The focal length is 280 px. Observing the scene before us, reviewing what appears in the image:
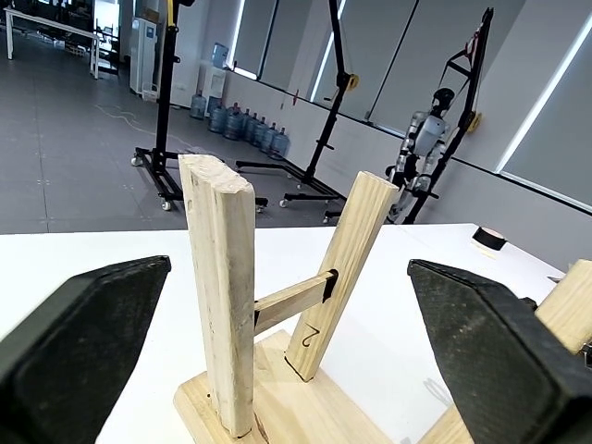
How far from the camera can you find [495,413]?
0.062 m

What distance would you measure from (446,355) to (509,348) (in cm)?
2.0

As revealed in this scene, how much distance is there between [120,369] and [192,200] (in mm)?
70

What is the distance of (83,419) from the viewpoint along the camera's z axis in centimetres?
6.4

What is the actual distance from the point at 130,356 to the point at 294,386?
0.248 m

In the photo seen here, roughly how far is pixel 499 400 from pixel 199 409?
25.6cm

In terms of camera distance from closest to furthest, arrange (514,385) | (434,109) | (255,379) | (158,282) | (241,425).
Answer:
1. (514,385)
2. (158,282)
3. (241,425)
4. (255,379)
5. (434,109)

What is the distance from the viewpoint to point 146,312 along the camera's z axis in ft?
0.282

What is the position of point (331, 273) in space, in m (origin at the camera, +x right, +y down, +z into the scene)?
(0.034, 0.030, 0.266)

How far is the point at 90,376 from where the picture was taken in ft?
0.214

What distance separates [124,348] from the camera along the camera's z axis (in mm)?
76

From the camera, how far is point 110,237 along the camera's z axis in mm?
428

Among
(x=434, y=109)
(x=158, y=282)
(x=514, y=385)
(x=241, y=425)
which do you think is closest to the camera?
(x=514, y=385)

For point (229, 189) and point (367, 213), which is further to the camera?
point (367, 213)

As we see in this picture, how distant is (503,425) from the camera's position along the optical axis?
0.197 feet

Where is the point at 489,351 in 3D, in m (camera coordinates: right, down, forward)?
(0.043, 0.025, 0.063)

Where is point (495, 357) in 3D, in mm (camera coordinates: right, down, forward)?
(44, 25, 62)

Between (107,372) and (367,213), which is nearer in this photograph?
(107,372)

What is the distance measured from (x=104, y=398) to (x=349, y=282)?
21.5 centimetres

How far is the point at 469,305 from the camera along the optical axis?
69mm

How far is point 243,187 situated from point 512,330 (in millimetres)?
86

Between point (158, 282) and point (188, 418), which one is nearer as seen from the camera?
point (158, 282)

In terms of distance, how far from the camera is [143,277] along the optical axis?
8.3 centimetres
